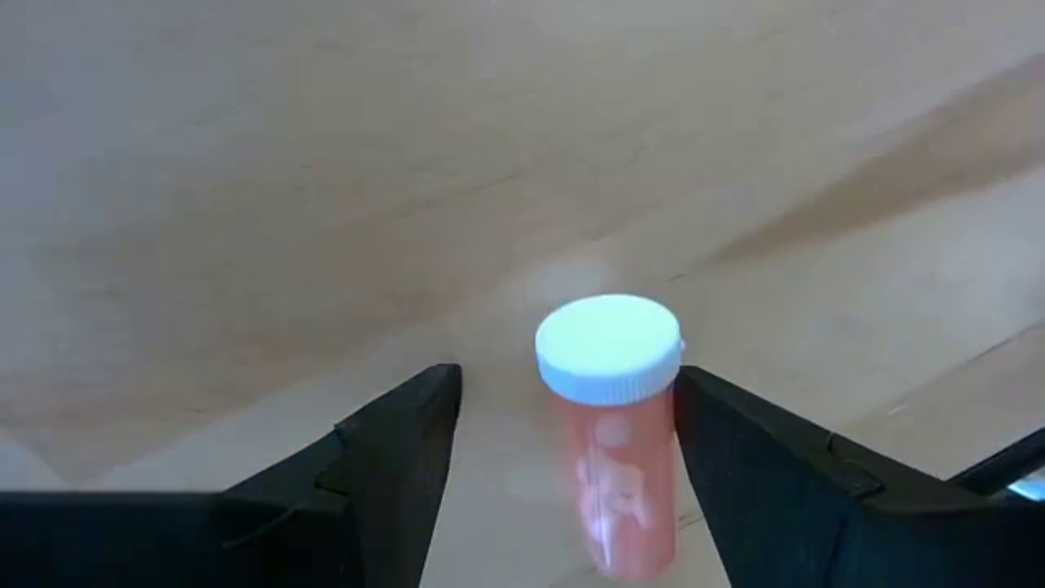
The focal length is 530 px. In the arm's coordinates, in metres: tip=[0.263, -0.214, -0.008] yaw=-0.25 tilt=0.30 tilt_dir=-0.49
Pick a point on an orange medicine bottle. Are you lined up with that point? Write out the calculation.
Orange medicine bottle: pixel (609, 428)
Where the gripper would land: (574, 390)
Gap right in the picture ~ 0.006 m
Gap up in the picture ~ -0.008 m
Picture right, in the arm's axes = (cos(yaw), sin(yaw)) = (cos(-0.25), sin(-0.25)) = (0.969, -0.247)
Picture up, in the arm's axes = (-sin(yaw), cos(yaw)) = (0.247, 0.969)
Move = gap right * picture right + gap up * picture up = 0.006 * (0.969, -0.247) + (-0.008) * (0.247, 0.969) = (0.004, -0.009) m
Target = tip + move = (0.263, -0.214) + (0.004, -0.009) = (0.267, -0.223) m
Length of the move = sqrt(0.004**2 + (-0.009)**2) = 0.010 m
Lined up (within 0.02 m)? 0.010 < 0.02, so yes
